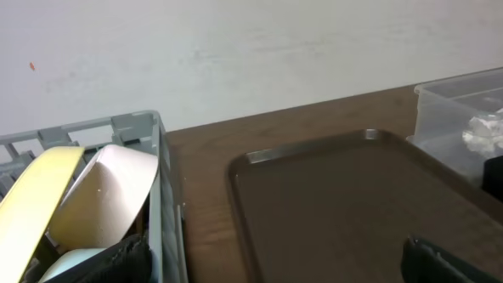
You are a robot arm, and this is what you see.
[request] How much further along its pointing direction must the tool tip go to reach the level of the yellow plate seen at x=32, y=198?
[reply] Roughly 52mm
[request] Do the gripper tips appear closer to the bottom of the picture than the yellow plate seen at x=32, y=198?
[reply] Yes
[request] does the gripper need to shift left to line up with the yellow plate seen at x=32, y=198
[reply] Yes
